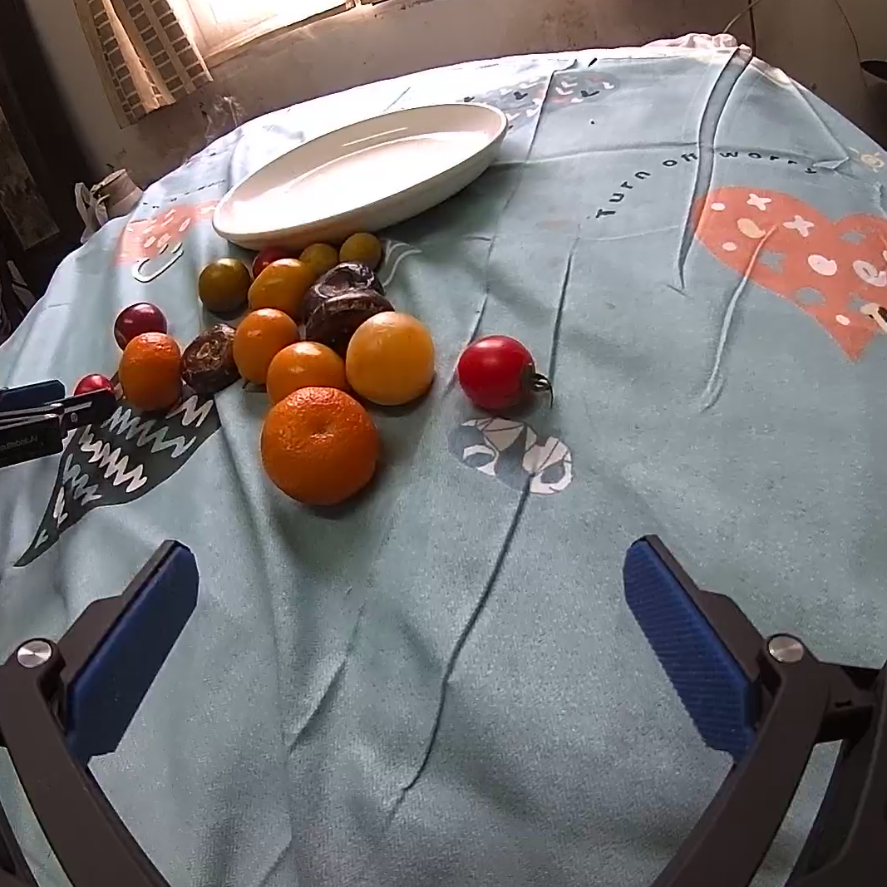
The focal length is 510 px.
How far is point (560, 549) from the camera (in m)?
0.148
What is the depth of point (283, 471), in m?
0.181
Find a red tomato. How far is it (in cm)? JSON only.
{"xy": [498, 372], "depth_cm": 19.2}
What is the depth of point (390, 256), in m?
0.307
